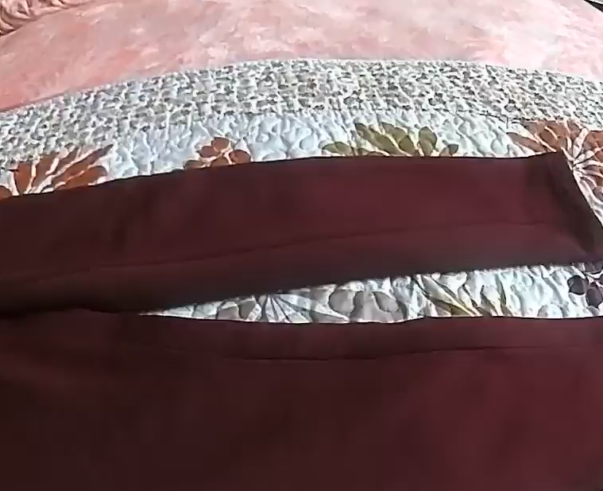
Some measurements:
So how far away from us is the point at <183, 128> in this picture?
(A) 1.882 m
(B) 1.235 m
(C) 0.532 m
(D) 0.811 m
C
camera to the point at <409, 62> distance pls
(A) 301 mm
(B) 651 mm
B
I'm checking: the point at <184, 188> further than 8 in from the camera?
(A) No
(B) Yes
B
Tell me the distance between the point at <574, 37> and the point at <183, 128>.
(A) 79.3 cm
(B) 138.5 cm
A
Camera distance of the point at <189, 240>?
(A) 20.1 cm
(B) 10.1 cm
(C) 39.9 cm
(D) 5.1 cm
C
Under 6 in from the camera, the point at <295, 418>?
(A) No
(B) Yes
A
